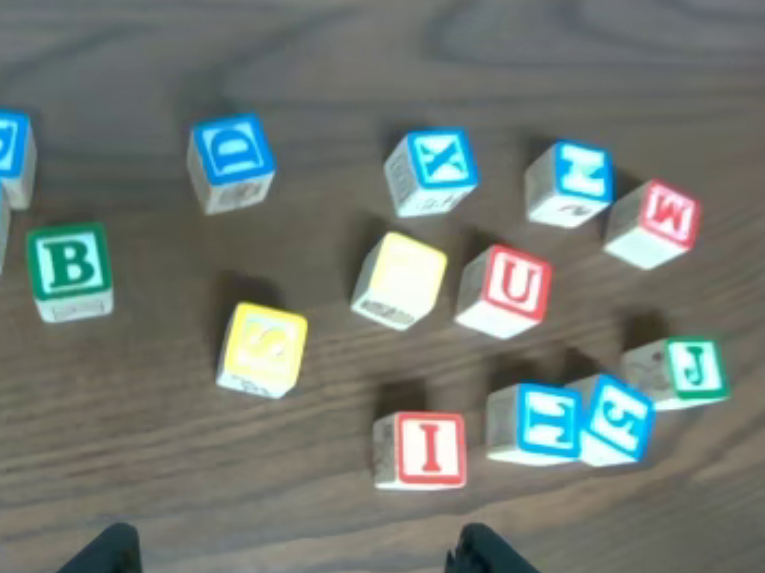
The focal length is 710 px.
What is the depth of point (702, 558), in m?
0.334
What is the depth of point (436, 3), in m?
0.393
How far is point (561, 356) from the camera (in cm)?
34.8
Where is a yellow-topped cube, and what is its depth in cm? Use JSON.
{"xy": [264, 347], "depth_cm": 28.3}
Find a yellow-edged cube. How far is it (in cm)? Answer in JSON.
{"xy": [404, 266], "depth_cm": 30.6}
